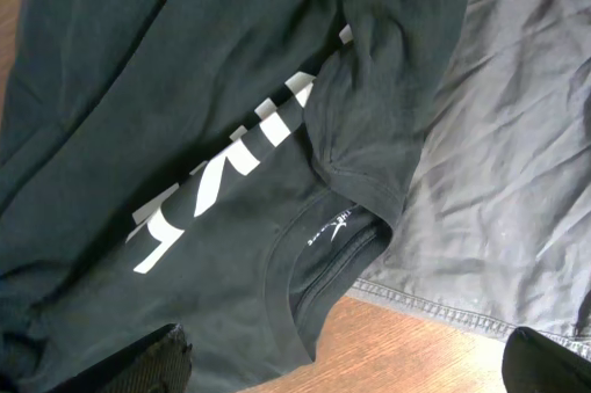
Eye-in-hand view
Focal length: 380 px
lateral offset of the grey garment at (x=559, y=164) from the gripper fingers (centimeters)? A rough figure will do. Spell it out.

right by seventeen centimetres

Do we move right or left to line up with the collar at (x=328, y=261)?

left

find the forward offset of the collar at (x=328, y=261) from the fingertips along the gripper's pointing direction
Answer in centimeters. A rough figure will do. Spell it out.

nineteen centimetres

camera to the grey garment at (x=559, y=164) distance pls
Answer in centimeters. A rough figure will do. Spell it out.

thirty centimetres

